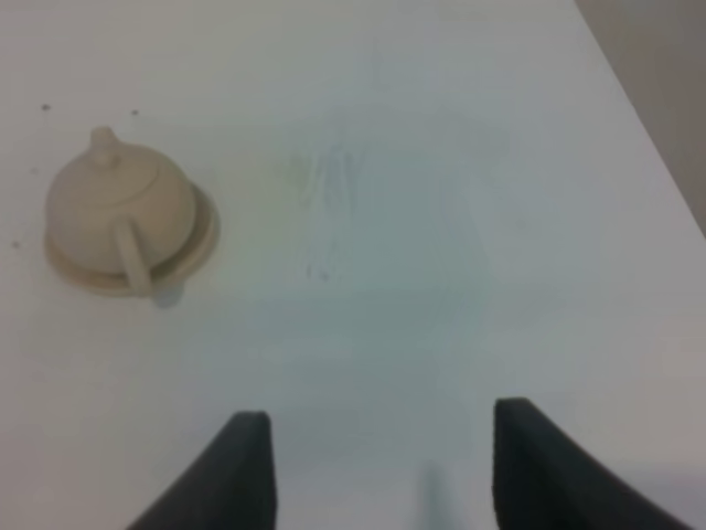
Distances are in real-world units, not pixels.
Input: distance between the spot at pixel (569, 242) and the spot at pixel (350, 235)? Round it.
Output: 16 centimeters.
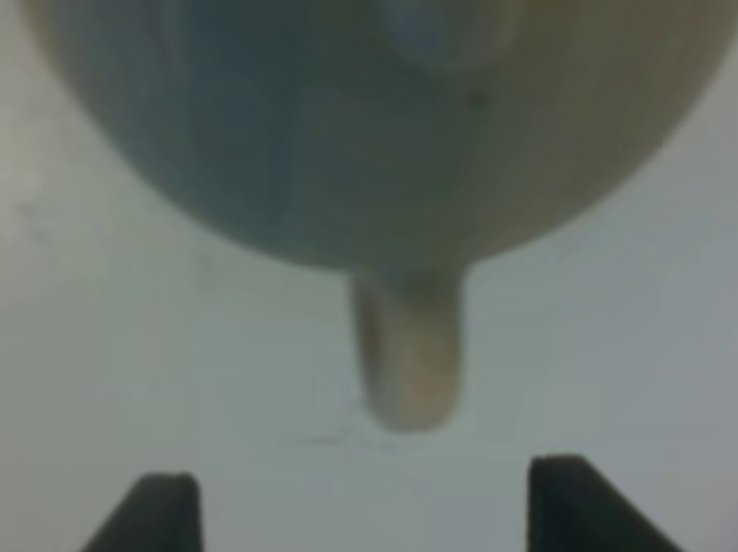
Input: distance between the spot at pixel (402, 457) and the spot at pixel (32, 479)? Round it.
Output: 8 centimeters.
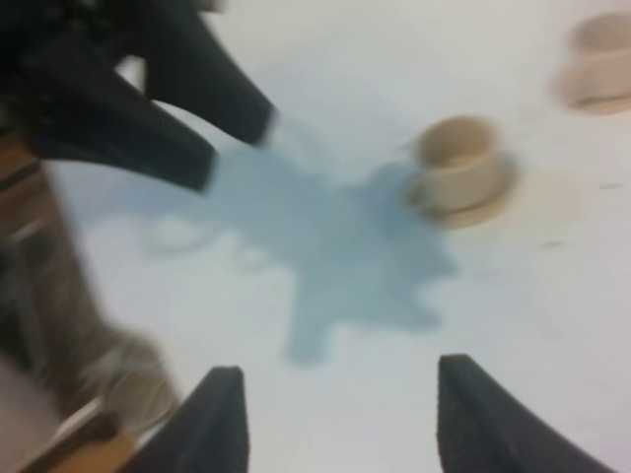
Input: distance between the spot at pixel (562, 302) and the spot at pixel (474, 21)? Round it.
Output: 30 centimeters.
